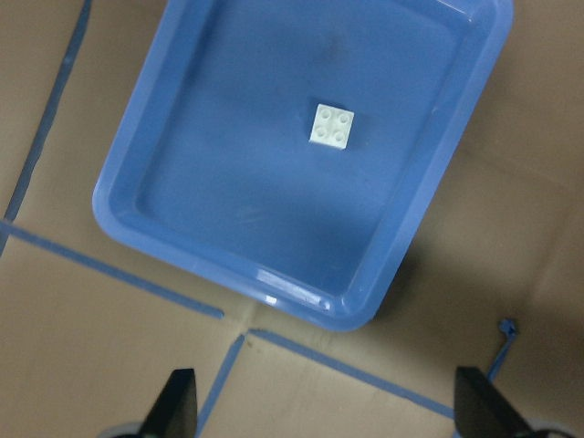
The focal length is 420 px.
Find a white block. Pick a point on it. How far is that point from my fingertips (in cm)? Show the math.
Where the fingertips would meet: at (327, 372), depth ≈ 16.0 cm
White block: at (331, 127), depth ≈ 36.6 cm
Forward = object depth − fingertip depth = 36.6 − 16.0 = 20.6 cm
Right of the fingertips ≈ 2.0 cm
Down from the fingertips ≈ -13.8 cm
Total distance = √(forward² + right² + down²) = √(20.6² + 2.0² + (-13.8)²) = 24.9 cm
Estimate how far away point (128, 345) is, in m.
0.407
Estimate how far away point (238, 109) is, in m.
0.383
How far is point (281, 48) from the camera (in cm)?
37.8
